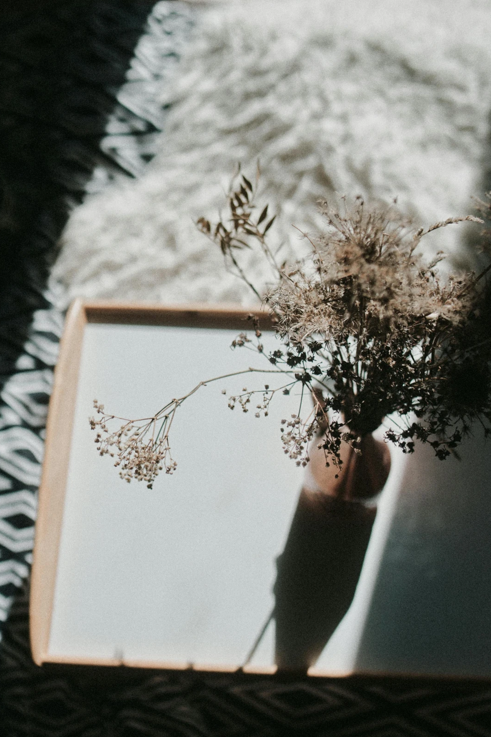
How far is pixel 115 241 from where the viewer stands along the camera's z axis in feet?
4.97

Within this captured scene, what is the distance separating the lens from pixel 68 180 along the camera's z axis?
1.59m

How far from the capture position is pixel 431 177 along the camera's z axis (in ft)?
5.25

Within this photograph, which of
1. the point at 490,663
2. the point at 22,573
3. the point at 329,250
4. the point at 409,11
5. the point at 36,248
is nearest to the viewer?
the point at 329,250

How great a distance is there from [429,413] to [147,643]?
456 mm

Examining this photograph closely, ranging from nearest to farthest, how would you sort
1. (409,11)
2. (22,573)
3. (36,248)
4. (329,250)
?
(329,250) → (22,573) → (36,248) → (409,11)

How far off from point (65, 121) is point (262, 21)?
543mm

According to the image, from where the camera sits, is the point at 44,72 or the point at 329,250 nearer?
the point at 329,250

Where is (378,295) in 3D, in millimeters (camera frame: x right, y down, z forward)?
(109, -59, 662)

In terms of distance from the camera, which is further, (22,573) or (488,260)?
(488,260)

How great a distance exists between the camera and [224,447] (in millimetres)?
1110

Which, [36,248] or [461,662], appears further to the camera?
[36,248]

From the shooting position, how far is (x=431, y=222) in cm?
155

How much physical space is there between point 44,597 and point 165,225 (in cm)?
79

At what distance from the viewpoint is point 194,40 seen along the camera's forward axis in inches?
71.7

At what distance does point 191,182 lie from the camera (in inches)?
62.9

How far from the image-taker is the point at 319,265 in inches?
28.3

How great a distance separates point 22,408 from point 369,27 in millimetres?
1168

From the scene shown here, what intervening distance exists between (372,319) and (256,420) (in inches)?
17.5

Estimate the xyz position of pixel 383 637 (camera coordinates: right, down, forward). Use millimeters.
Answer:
(166, 322, 960)

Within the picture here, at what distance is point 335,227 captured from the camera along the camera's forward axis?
741mm

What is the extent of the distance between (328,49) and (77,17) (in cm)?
56

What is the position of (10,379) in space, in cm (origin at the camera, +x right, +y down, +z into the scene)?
(-40, 2, 134)
